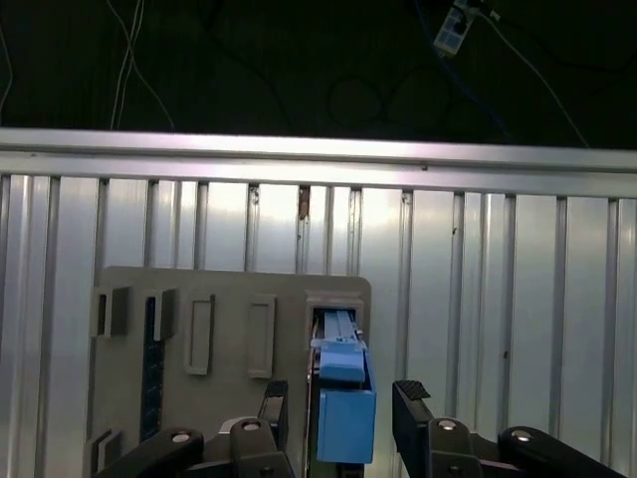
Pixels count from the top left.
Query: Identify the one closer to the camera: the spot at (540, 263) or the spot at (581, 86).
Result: Checking the spot at (540, 263) against the spot at (581, 86), the one with less depth is the spot at (540, 263).
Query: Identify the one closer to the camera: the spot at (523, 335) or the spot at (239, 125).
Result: Checking the spot at (523, 335) against the spot at (239, 125), the one with less depth is the spot at (523, 335).
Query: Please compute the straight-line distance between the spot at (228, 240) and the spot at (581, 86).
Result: Straight-line distance, the spot at (228, 240) to the spot at (581, 86): 49.7 inches.
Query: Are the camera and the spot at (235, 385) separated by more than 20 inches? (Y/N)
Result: N
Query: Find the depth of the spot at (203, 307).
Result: The estimated depth of the spot at (203, 307) from the camera is 11.5 inches.
